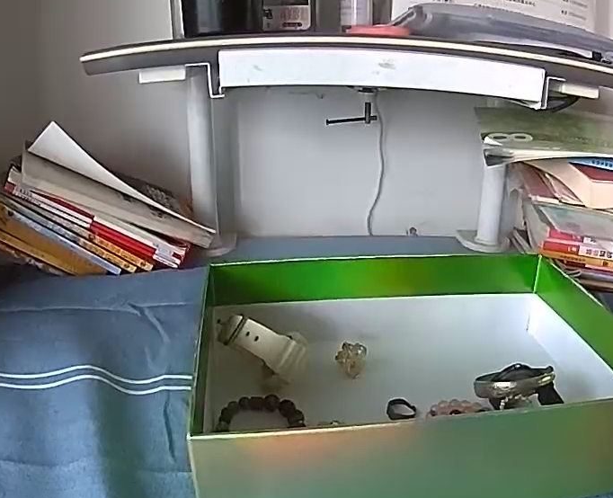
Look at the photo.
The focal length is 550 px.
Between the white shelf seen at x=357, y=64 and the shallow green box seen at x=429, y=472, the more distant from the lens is the white shelf.
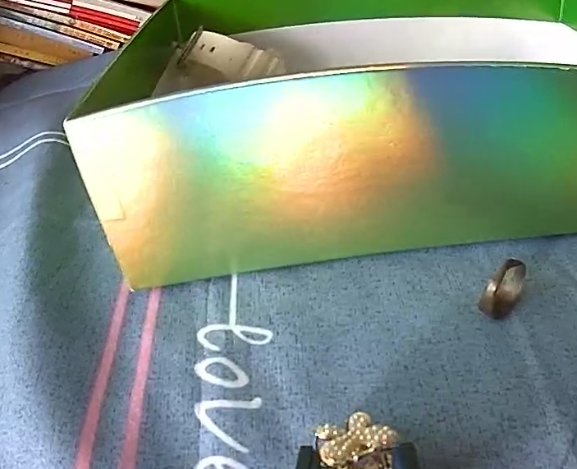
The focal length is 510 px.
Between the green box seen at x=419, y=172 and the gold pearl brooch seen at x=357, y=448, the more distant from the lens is the green box.
